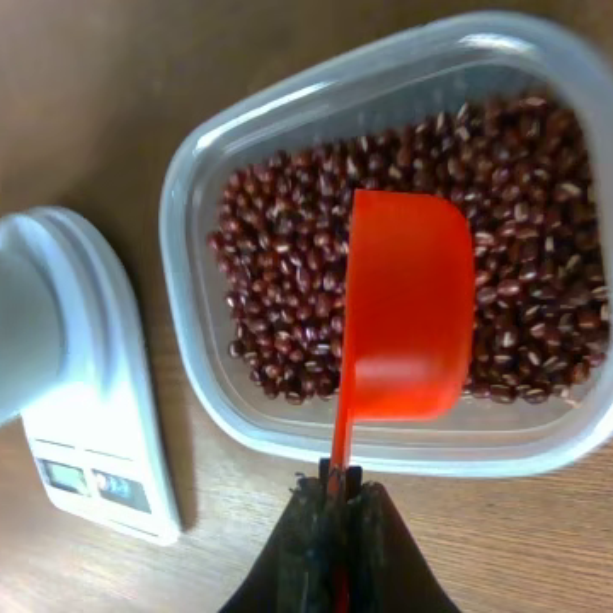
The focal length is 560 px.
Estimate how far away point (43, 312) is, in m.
0.32
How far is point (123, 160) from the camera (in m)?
0.34
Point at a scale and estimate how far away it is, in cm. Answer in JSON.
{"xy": [89, 416], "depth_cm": 35.6}
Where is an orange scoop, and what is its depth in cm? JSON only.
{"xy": [407, 300], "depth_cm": 10.7}
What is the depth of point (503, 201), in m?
0.17
